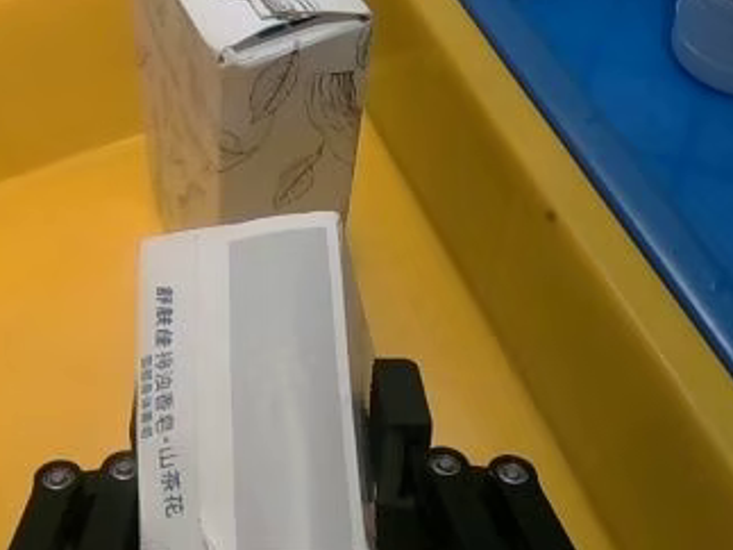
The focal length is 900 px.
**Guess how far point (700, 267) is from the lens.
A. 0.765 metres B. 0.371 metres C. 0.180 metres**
C.

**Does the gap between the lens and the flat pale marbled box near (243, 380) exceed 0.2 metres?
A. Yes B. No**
B.

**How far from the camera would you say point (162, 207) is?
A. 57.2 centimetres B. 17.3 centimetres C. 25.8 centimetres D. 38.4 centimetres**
C.

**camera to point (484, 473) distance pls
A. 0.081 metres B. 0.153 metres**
B.

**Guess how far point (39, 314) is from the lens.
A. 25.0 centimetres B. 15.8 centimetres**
A.

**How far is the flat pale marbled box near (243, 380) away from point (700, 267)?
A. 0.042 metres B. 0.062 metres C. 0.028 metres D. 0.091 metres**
D.

